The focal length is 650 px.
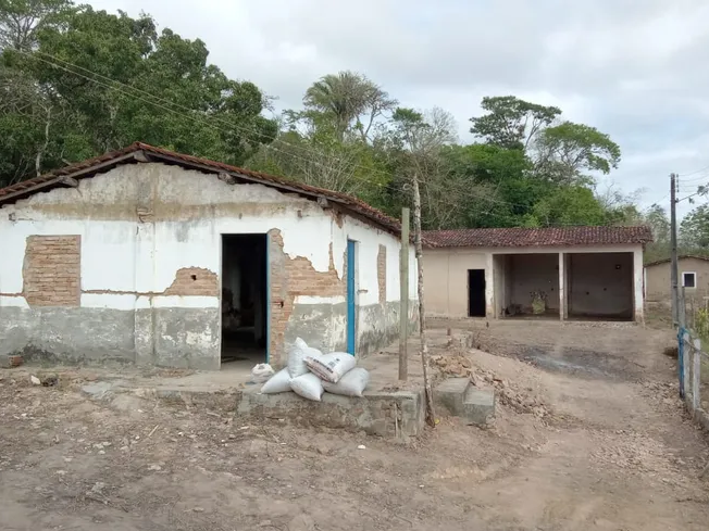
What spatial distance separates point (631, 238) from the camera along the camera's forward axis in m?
22.0

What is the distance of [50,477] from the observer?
6.01m

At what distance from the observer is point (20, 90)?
21.9m

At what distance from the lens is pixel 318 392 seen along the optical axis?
7660 millimetres

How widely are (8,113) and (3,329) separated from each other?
14.2 metres

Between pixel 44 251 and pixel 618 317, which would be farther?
pixel 618 317

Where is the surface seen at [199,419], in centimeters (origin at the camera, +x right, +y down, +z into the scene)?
(-183, 183, 781)

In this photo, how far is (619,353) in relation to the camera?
16212 millimetres

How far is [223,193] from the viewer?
32.2ft

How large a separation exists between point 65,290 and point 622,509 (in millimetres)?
8381

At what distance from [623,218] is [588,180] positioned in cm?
366

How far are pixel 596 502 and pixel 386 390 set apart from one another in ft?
9.11

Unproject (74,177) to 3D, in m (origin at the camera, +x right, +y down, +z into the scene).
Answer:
(-4.27, -1.34, 10.14)

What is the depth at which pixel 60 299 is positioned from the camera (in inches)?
404

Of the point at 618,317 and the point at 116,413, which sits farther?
the point at 618,317

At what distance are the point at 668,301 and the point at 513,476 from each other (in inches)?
1028

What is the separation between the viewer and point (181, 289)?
9878 mm

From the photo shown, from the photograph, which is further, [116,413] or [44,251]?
[44,251]

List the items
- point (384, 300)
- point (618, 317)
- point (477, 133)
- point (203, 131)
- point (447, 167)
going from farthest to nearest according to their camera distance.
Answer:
point (477, 133) → point (447, 167) → point (618, 317) → point (203, 131) → point (384, 300)

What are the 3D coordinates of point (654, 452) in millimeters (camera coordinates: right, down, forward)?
(3741, 2336, 7971)

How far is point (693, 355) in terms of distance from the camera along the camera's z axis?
380 inches

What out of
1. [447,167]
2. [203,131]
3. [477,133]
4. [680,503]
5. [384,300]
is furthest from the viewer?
[477,133]

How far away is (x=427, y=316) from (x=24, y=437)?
19.1 meters
